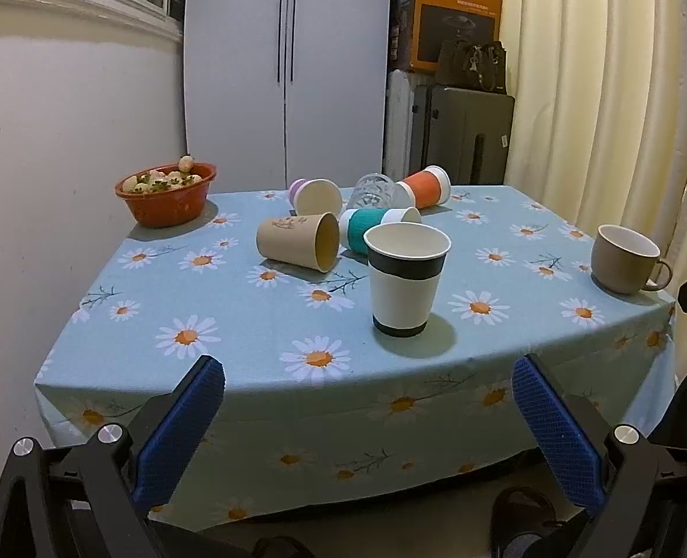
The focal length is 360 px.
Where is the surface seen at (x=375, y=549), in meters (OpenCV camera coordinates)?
(0.044, 0.460, 0.485)

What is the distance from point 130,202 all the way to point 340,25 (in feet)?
4.789

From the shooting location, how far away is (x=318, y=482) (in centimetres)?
36.9

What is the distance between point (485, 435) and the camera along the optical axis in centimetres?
38.7

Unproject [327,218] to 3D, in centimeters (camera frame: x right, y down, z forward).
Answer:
(-2.0, -7.3, 43.3)

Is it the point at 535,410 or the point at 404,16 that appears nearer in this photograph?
the point at 535,410

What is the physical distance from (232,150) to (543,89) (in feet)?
4.766

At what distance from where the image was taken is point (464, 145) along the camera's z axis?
4.337 ft

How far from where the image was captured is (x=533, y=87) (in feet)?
3.737

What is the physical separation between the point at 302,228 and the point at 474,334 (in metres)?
0.221

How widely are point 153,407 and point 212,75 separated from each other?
1.796 m

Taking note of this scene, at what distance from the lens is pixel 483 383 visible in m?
0.327

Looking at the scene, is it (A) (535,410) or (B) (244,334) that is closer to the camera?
(A) (535,410)

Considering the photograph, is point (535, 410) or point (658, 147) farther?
point (658, 147)

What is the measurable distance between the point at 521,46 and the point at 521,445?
1425mm

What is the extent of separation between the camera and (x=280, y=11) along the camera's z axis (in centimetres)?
134.3

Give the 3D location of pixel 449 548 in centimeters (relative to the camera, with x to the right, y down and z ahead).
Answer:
(17.0, 46.8, 47.5)

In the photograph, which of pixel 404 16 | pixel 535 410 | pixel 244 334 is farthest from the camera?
pixel 404 16

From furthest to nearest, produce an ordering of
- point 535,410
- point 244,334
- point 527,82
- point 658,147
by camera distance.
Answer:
1. point 527,82
2. point 658,147
3. point 244,334
4. point 535,410

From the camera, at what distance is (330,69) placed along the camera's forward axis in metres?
1.538

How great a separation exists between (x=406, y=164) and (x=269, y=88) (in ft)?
2.511

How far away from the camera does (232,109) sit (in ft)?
5.125

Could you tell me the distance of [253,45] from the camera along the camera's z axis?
4.634 ft
